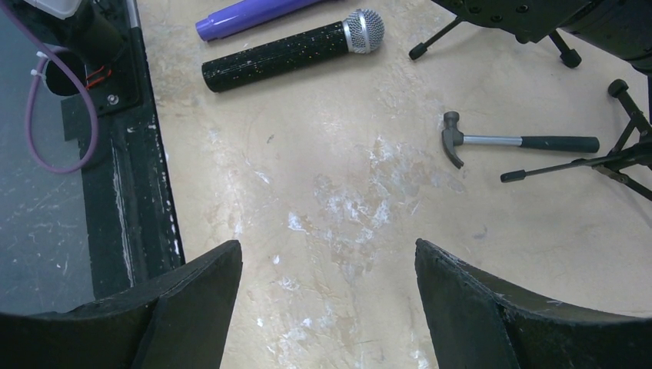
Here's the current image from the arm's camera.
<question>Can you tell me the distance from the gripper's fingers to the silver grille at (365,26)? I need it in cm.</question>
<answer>32.8</answer>
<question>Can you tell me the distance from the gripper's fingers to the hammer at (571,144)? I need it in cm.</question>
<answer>34.8</answer>
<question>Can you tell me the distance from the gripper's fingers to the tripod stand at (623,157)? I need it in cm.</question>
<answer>32.0</answer>
